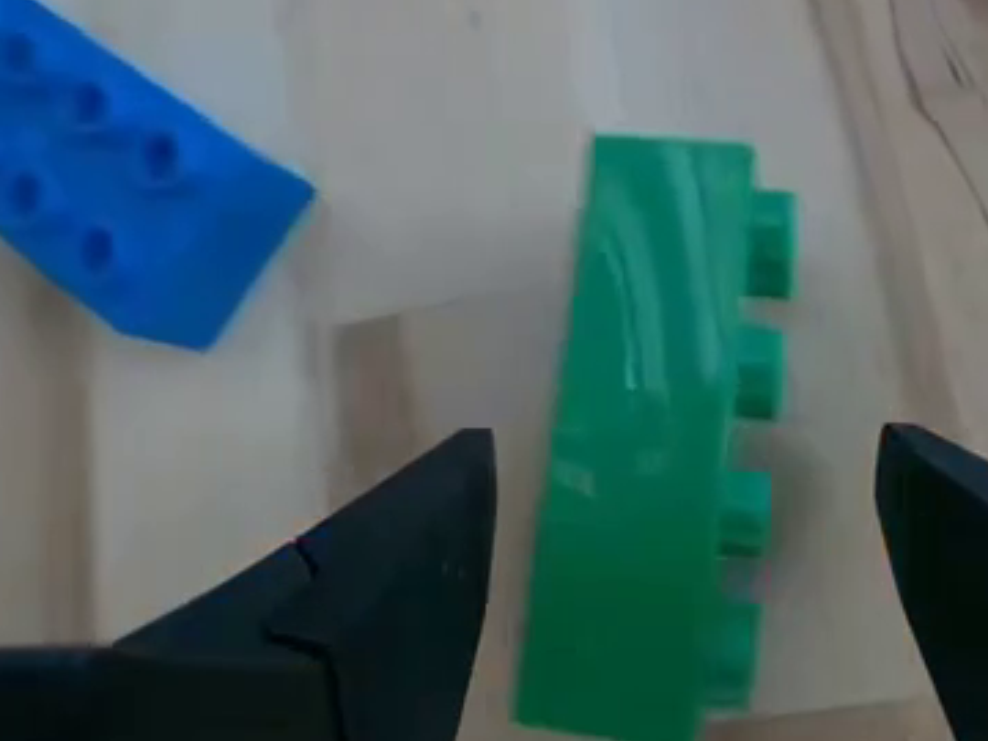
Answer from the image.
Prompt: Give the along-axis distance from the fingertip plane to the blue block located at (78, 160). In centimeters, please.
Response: 3.1 centimetres

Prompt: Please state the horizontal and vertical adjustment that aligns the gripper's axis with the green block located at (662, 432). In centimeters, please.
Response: Left: 0.5 centimetres and up: 0.9 centimetres

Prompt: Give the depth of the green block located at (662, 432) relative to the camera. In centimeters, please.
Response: 9.7 centimetres

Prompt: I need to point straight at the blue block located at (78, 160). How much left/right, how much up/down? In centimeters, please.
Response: Left: 8.8 centimetres and up: 3.1 centimetres

